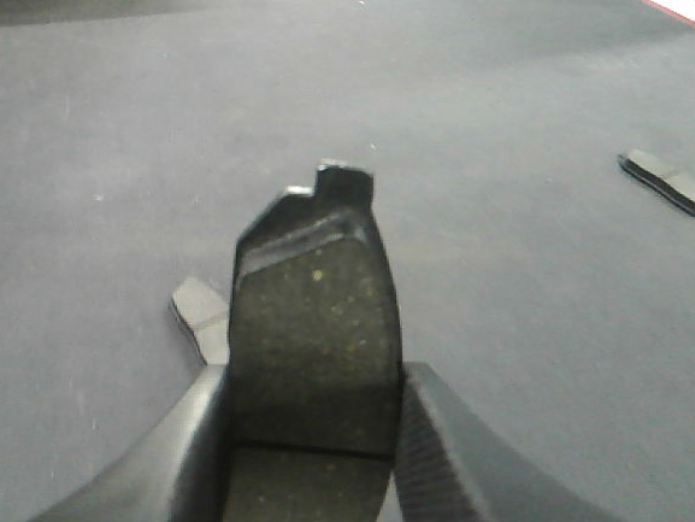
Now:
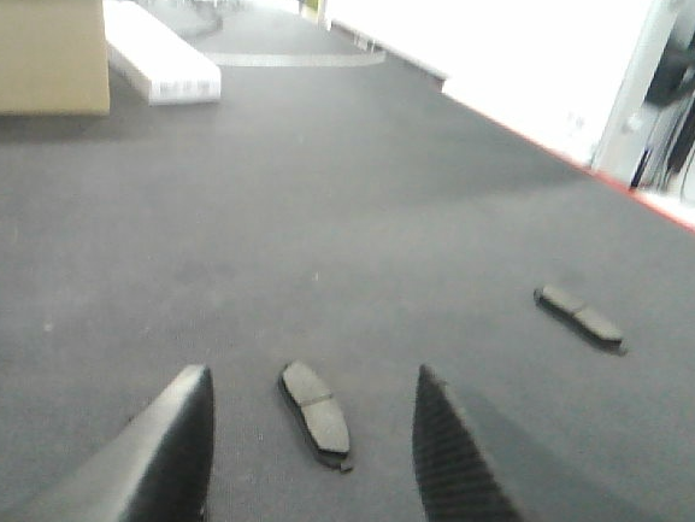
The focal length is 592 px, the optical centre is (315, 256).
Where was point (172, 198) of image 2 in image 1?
[223, 70]
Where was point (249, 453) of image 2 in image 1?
hidden
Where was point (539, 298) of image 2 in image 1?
[624, 164]
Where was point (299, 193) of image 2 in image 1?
[358, 60]
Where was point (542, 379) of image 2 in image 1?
[621, 248]
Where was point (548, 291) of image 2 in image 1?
[636, 156]
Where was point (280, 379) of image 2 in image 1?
hidden
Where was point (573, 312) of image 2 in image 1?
[664, 178]
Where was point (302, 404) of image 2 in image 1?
hidden
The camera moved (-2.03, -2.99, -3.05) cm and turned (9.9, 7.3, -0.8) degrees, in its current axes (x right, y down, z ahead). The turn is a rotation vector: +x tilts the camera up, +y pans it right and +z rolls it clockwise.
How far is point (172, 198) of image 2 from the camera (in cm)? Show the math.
Match in image 1: (223, 70)
Lens distortion: small
With the camera's turn undone = (223, 70) rotated by (-9.9, -7.3, 0.8) degrees = (151, 172)
Disparity in y = 172 − 198 = -26 px
Pixels from centre = 172 − 256 = -84 px
Depth = (focal length × move down − pixels from centre × move ahead) ÷ disparity = (592 × (-2.99) − (-84) × (-3.05)) ÷ (-26) = (-1770.08 − 256.2) ÷ (-26) = -2026.28 ÷ (-26) = 77.9 cm
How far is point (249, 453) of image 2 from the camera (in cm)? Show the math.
Match in image 1: hidden, so can't triangulate
Depth ≈ 45.7 cm
